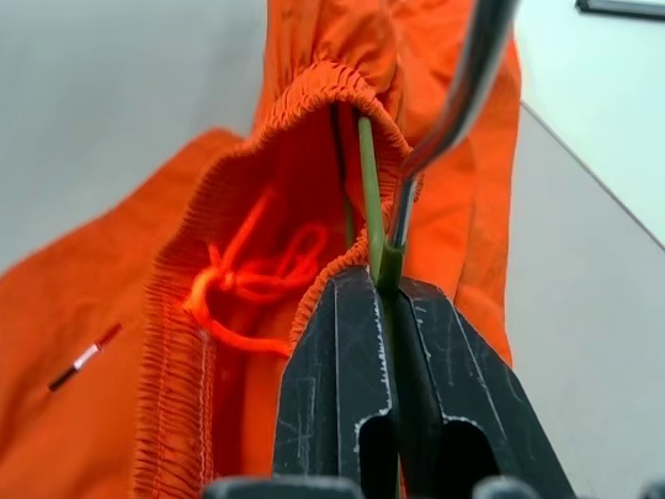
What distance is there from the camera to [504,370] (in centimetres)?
6.6

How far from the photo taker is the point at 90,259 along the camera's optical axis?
22.3 cm

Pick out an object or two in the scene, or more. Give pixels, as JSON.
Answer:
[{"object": "wire hanger", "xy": [371, 194]}]

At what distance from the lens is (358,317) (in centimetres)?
7.3

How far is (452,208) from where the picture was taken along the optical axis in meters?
0.230

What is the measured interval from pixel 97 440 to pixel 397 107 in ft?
0.520

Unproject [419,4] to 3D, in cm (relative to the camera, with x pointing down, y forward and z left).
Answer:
(-16.5, 32.7, -5.9)

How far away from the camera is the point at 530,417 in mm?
61

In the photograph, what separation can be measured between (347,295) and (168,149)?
0.749 feet

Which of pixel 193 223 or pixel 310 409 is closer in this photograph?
pixel 310 409

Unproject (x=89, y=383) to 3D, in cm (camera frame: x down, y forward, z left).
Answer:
(5.3, 19.3, 9.5)

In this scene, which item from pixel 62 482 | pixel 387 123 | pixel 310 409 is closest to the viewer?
pixel 310 409

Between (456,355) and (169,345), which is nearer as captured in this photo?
(456,355)

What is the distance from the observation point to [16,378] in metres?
0.193

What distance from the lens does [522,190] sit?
11.20 inches

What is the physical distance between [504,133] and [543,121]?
0.050 metres

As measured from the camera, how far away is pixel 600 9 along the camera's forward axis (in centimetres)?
38.6
